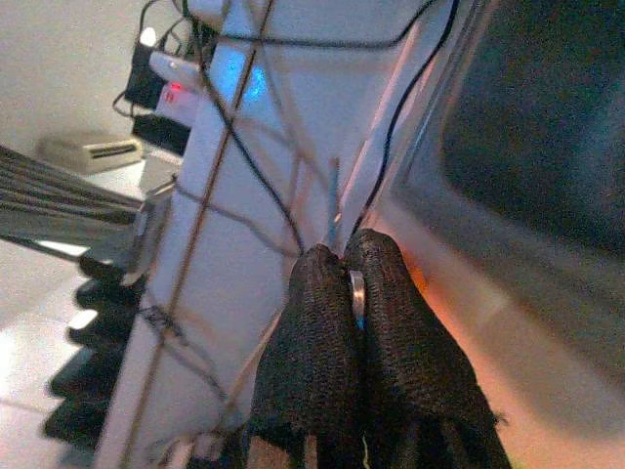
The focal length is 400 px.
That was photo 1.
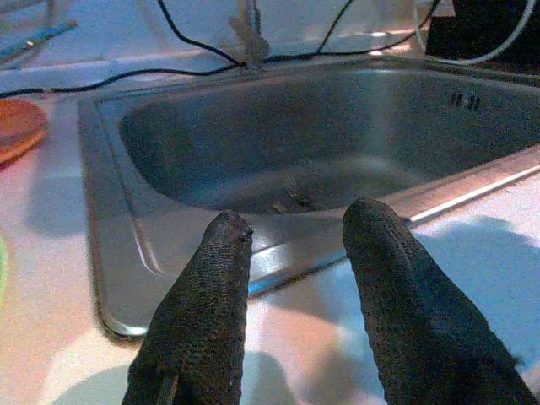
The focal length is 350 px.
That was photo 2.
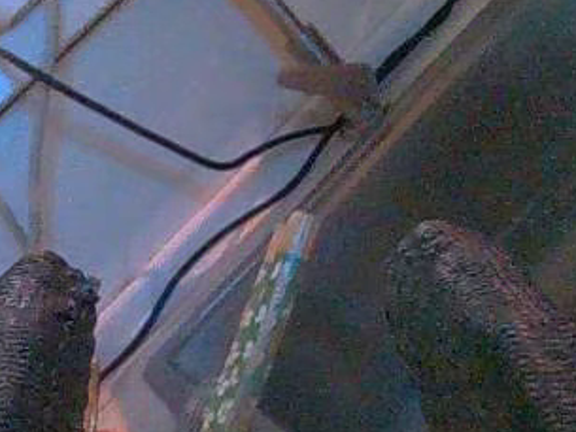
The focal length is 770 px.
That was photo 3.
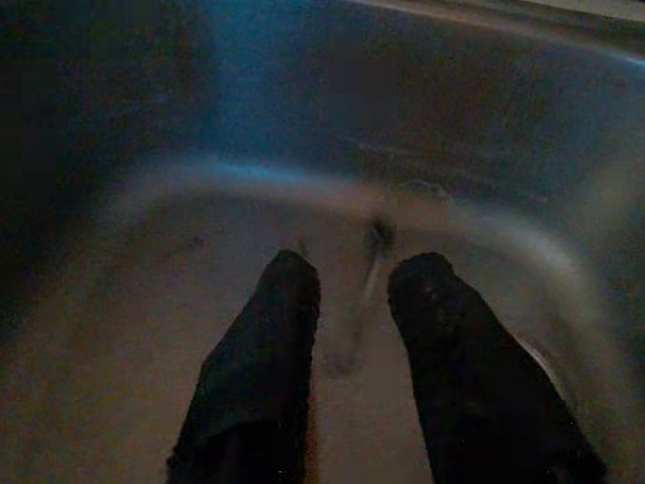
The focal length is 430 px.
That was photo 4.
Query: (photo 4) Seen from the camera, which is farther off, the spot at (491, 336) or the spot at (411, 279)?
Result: The spot at (411, 279)
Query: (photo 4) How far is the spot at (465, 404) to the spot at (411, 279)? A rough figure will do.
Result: 0.03 m
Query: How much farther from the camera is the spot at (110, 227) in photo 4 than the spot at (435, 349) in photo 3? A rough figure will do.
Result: 0.22 m
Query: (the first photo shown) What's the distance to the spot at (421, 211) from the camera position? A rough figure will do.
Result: 0.35 m
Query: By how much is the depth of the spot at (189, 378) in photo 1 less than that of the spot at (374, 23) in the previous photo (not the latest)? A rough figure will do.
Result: 0.09 m
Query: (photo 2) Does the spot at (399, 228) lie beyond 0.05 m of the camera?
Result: Yep
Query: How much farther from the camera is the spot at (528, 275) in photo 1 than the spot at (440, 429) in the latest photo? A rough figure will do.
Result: 0.12 m
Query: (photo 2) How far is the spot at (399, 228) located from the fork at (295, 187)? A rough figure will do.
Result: 0.47 m
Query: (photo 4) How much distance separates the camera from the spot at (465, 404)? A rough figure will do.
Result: 0.06 m
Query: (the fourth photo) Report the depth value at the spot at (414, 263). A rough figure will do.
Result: 0.09 m
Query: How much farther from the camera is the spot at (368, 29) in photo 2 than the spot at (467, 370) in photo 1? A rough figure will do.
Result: 0.59 m
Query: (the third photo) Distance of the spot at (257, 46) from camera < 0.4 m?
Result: Nope
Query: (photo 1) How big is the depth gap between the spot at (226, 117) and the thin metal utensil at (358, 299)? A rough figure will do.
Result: 0.32 m
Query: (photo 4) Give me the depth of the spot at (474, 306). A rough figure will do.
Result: 0.08 m
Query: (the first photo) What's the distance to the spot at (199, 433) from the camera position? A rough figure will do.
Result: 0.56 m
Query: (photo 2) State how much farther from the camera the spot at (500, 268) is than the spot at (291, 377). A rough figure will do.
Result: 0.04 m
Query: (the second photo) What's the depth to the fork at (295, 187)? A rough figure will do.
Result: 0.55 m
